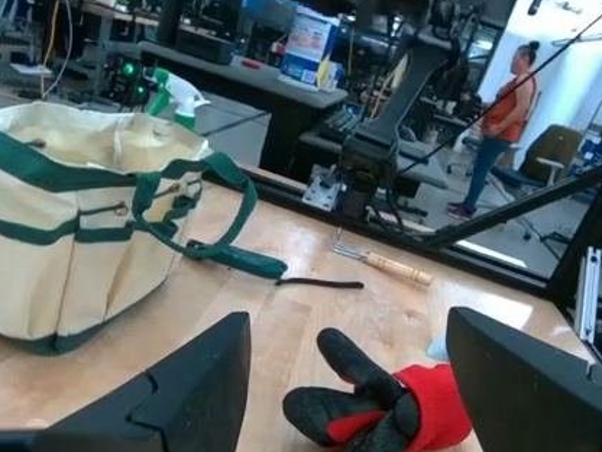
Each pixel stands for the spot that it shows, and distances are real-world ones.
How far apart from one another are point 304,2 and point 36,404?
46.5 centimetres

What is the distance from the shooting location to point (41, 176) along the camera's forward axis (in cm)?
27.1

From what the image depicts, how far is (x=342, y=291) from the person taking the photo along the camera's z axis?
551 millimetres

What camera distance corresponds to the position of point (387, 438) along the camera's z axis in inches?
11.34

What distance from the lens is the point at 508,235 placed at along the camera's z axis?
12.681 ft

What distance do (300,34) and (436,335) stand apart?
0.829m

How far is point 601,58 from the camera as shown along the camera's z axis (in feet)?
13.679

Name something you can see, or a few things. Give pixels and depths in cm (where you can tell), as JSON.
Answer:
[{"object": "glove", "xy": [392, 404], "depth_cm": 30.3}, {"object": "person", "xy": [504, 116]}]

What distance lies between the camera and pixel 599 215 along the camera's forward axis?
691 millimetres

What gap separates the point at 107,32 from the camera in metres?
4.545

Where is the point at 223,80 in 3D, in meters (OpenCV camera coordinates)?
(-0.176, -0.330, 1.079)

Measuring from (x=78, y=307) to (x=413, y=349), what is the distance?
320 millimetres

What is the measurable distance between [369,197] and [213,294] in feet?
1.222

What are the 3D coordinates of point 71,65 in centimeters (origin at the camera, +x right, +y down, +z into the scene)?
(-213.2, -148.4, 438.6)

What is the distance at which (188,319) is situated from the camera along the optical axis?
1.360 ft

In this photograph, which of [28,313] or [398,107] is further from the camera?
[398,107]

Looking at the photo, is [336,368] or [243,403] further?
[336,368]
